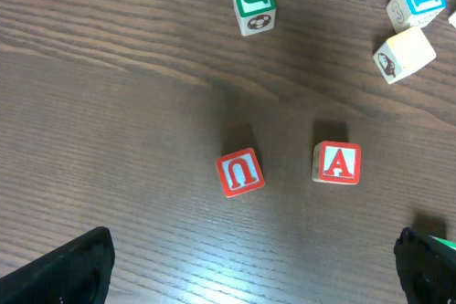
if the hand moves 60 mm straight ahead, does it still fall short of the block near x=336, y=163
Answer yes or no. yes
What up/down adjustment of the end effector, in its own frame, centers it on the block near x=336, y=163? down: 40 mm
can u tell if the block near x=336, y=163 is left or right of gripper right
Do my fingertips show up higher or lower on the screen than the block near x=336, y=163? lower
